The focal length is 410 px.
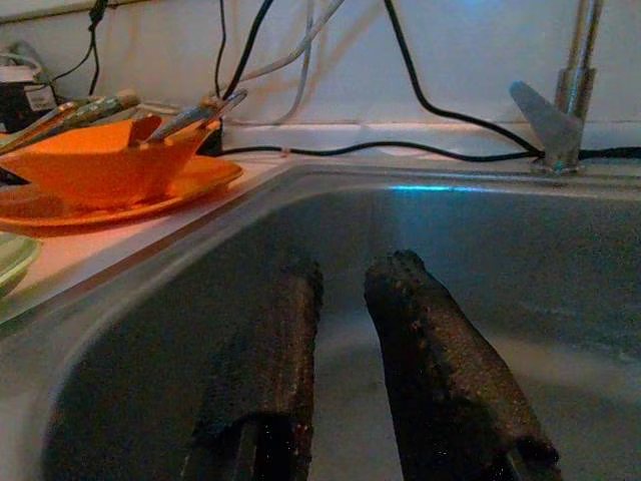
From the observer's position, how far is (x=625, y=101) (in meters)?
0.366

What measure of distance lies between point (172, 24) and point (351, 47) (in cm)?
23.8

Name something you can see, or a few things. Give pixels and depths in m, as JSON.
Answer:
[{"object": "orange bowl", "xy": [101, 160], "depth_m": 0.289}]

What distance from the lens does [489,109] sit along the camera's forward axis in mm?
406

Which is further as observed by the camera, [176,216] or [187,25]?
[187,25]

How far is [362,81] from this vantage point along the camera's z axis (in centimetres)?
44.4

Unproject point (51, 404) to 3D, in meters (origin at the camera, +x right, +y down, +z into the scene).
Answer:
(-0.101, 0.064, 0.152)

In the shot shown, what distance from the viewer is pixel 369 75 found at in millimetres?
438

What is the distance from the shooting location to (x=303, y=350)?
66mm

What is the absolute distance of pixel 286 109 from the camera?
493 mm

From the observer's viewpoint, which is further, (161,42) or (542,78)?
(161,42)

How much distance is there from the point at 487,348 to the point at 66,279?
0.242 meters

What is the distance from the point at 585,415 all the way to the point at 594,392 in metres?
0.027

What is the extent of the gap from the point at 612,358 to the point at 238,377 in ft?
1.328

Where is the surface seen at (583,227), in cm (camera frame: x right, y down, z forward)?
(21.8, -0.7, 32.7)

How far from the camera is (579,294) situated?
1.132 ft

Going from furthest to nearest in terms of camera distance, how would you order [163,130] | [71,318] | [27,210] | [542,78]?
[542,78]
[27,210]
[163,130]
[71,318]

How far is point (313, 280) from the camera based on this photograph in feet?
0.292
